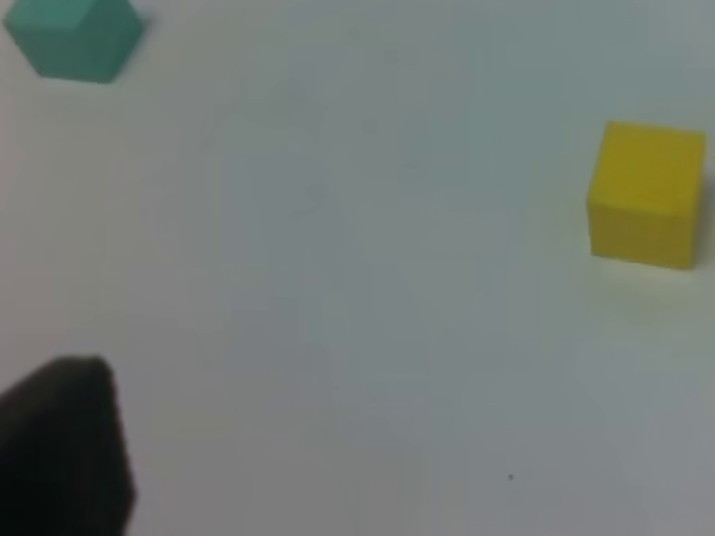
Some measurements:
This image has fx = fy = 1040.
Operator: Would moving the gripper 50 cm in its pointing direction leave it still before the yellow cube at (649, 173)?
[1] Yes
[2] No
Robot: 2
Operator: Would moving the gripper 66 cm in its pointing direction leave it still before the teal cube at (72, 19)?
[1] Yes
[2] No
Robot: 2
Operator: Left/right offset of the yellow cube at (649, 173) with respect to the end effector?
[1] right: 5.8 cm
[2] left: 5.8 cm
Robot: 1
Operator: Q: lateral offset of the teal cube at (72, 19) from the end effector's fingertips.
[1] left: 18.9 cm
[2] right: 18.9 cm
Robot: 1
